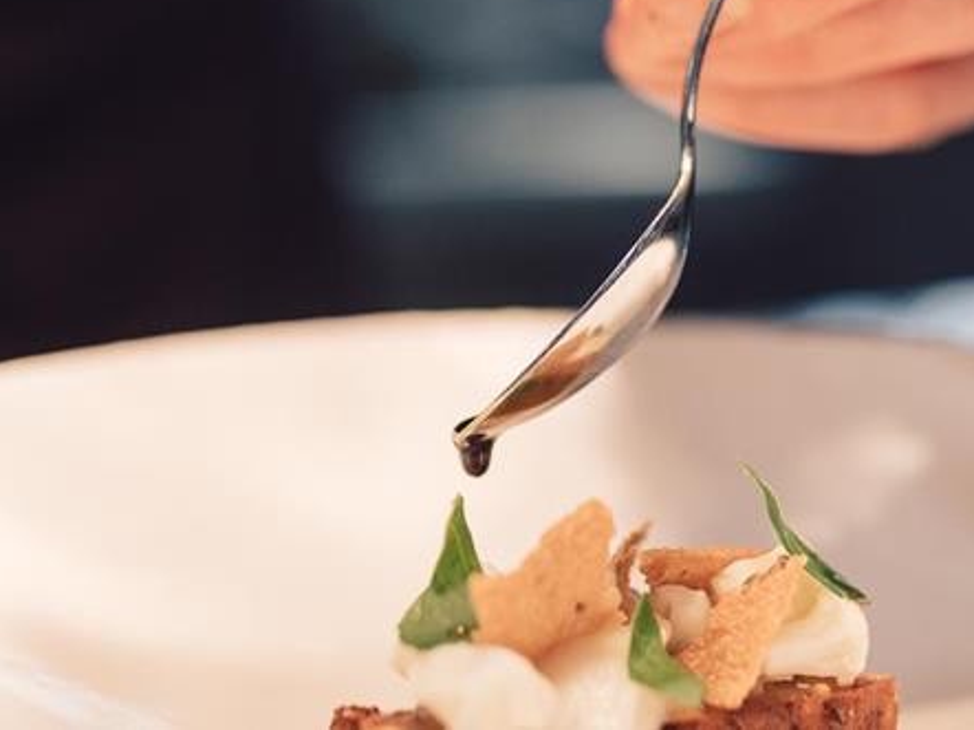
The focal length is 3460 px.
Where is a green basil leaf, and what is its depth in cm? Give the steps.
Location: (446, 589)
Endpoints: (428, 647), (466, 503)
Size in the image = sqrt((466 - 428)^2 + (647 - 503)^2) = 149 px
Actual size: about 2.1 cm
Distance from the camera = focal length * actual size / size in the image = 3460 * 2.1 / 149 = 48.8 cm
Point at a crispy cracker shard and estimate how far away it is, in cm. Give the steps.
Location: (554, 589)
Endpoints: (479, 640), (613, 534)
Size in the image = sqrt((613 - 479)^2 + (640 - 534)^2) = 171 px
Actual size: about 2.5 cm
Distance from the camera = focal length * actual size / size in the image = 3460 * 2.5 / 171 = 50.6 cm
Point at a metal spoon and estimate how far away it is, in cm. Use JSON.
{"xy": [620, 287], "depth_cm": 54.8}
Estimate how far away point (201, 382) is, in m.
0.618
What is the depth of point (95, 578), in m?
0.581
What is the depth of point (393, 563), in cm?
60.3
